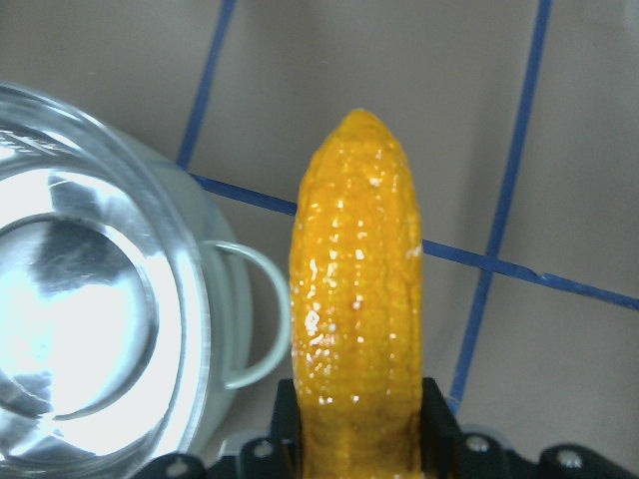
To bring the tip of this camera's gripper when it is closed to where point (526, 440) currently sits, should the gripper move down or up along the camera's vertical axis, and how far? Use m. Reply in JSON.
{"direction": "down", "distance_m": 0.092}

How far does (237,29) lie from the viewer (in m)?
0.355

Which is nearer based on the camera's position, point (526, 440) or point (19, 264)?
point (19, 264)

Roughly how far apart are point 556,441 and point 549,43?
304mm

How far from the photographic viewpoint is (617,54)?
358 millimetres

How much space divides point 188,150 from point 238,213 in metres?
0.061

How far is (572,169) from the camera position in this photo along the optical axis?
354 millimetres

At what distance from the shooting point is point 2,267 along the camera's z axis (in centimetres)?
29.9

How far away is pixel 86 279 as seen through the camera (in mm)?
302

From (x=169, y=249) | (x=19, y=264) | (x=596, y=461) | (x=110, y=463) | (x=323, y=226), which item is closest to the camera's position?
(x=596, y=461)

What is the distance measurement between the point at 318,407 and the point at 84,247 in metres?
0.234

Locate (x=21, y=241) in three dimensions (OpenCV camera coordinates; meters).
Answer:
(-0.199, 0.004, 0.301)

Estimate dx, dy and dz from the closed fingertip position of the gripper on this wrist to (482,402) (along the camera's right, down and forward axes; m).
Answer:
(0.106, 0.064, 0.184)

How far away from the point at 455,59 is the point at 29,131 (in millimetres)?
293

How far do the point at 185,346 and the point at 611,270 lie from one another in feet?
1.032

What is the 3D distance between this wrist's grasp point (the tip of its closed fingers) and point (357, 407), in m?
0.031

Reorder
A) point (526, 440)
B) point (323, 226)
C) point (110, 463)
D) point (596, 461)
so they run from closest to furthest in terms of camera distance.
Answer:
point (596, 461) < point (323, 226) < point (110, 463) < point (526, 440)

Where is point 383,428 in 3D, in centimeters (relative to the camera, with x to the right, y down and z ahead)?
(1.7, 5.5, 13.2)

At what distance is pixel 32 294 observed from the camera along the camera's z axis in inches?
11.80

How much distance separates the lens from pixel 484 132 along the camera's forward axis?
0.354 m

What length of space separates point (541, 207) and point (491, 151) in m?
0.057

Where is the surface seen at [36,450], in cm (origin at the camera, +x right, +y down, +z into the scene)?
(-18.0, 13.3, 28.4)

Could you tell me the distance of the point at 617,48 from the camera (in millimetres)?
359

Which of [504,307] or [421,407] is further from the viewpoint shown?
[504,307]

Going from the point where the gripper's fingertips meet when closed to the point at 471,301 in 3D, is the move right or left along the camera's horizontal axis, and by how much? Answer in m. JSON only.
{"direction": "right", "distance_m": 0.099}

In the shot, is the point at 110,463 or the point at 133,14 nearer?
the point at 110,463

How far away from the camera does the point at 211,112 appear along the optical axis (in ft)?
1.153
